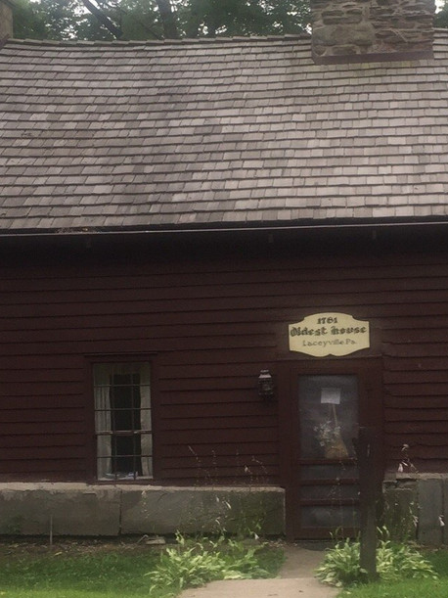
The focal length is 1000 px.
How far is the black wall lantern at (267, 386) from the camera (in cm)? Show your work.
Edges: (264, 369), (267, 399)
True size ~ 34.7 cm
Size in pixels = sqrt((267 - 264)**2 + (399 - 369)**2) = 30 px
Distance from the camera = focal length * true size / size in pixels = 1000 * 34.7 / 30 = 1156.7 cm
